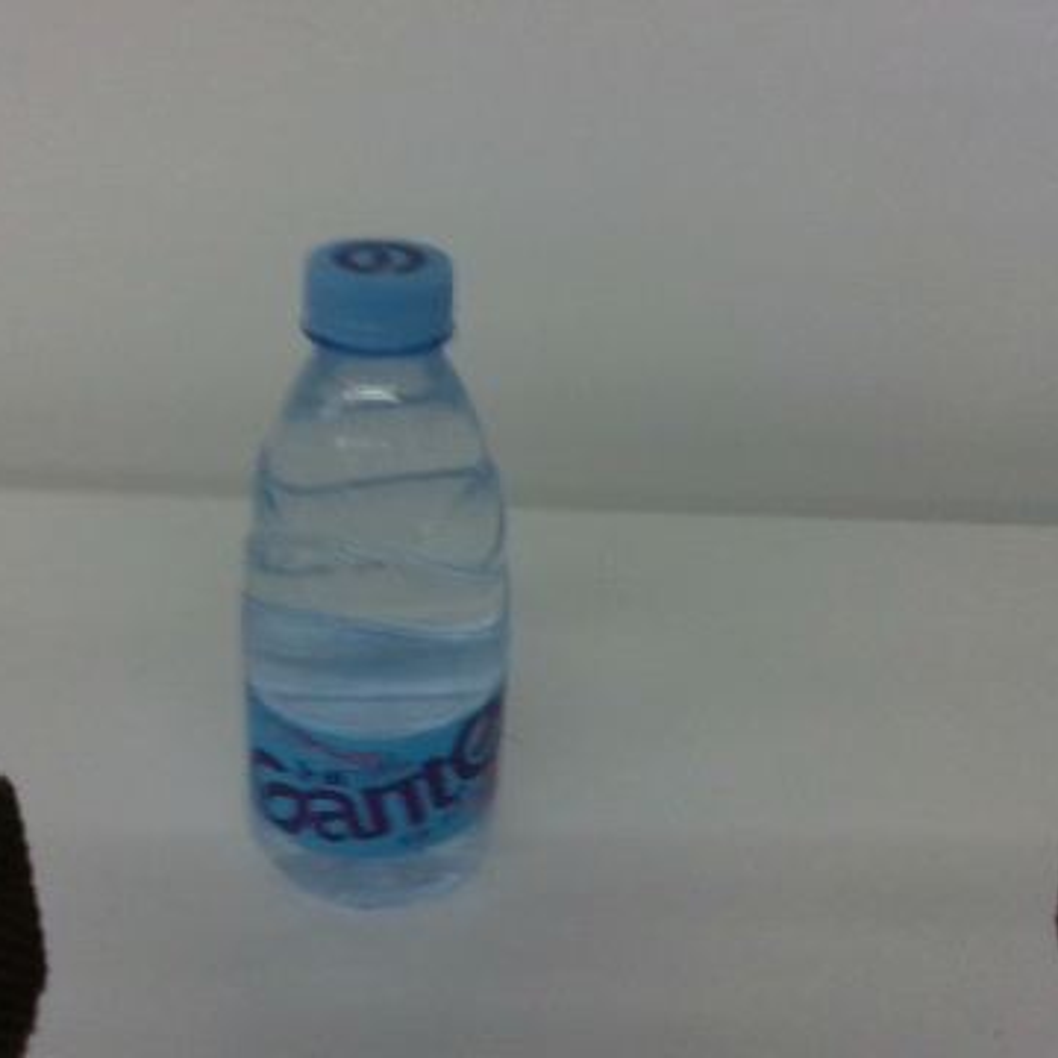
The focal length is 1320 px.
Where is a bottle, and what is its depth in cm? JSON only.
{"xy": [327, 718], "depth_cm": 29.2}
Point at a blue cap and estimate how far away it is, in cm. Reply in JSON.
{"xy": [377, 280], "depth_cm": 25.0}
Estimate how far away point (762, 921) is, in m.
0.340
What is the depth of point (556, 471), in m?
0.573
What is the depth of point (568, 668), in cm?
43.0
